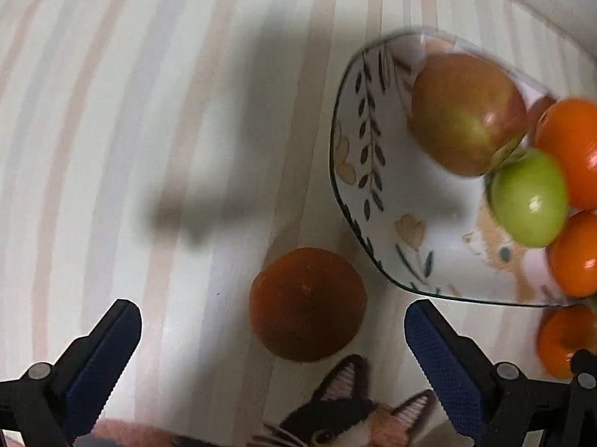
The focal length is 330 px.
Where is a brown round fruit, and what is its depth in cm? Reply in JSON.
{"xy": [309, 298], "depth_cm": 12.4}
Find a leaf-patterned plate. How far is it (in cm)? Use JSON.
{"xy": [421, 221], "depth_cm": 17.1}
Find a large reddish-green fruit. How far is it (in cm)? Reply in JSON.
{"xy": [469, 110], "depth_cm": 12.0}
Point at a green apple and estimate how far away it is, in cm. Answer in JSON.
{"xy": [528, 192], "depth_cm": 13.6}
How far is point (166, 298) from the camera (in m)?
0.166
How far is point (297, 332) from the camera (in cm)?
12.4
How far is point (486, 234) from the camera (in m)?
0.174
